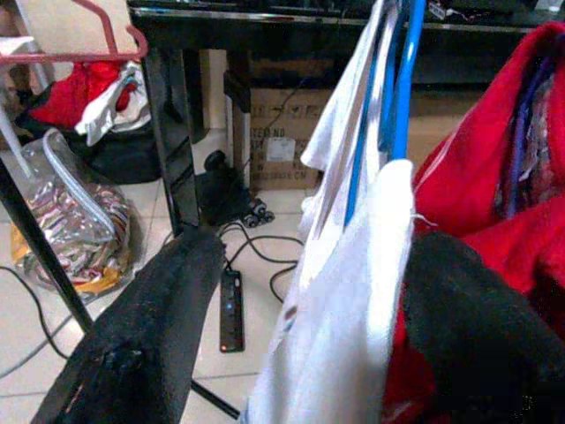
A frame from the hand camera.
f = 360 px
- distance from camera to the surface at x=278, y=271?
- Approximately 113 centimeters.
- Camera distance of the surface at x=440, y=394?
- Approximately 7 centimeters.
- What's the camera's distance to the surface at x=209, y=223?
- Approximately 118 centimeters.
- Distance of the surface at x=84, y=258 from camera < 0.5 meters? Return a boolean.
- False
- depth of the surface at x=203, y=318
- Approximately 9 centimeters.
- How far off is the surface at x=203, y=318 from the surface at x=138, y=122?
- Approximately 135 centimeters.
